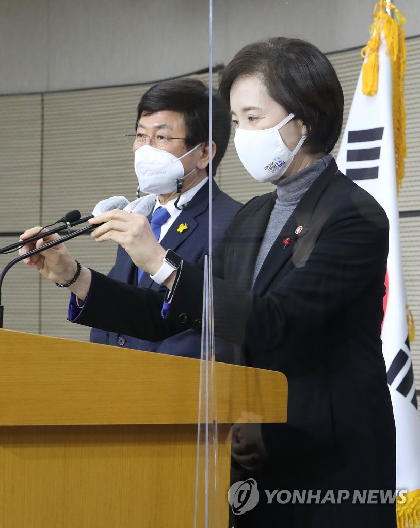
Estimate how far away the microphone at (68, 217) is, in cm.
480.2
